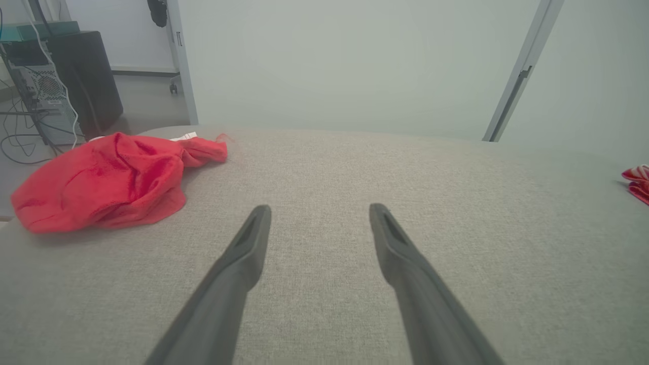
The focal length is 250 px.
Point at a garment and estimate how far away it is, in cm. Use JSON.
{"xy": [107, 186], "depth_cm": 22.5}
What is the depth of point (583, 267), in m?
0.242
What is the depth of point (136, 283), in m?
0.201
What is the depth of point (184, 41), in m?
0.638
